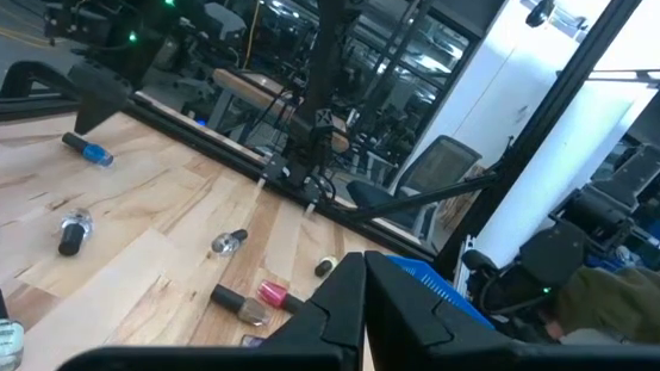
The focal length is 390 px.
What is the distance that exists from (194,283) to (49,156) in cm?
24.8

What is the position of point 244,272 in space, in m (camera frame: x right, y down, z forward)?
(-0.101, 0.104, 0.456)

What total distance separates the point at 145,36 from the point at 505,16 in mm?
5059

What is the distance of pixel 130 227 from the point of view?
1.373 feet

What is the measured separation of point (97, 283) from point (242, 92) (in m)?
1.723

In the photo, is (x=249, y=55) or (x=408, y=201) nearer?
(x=408, y=201)

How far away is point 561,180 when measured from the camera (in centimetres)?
416.1

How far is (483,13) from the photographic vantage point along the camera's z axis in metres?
4.700

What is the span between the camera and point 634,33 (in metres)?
2.996

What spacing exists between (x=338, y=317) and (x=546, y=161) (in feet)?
15.825

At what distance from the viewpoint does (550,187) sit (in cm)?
420.1

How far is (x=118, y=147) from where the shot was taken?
579mm

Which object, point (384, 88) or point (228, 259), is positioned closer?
point (228, 259)

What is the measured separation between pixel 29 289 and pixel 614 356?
36.3 cm

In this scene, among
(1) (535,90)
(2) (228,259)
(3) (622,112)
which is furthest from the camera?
(1) (535,90)

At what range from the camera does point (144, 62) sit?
1.522 feet

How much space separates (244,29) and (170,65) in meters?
0.990

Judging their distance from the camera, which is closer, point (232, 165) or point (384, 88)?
point (232, 165)

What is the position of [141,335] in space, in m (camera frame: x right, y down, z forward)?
(-0.150, 0.119, 0.299)

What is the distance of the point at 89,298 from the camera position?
306 mm

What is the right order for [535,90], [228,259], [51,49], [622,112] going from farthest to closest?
[535,90]
[622,112]
[51,49]
[228,259]

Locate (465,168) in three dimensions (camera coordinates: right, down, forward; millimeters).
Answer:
(1025, -125, 2922)

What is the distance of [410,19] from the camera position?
4700 millimetres
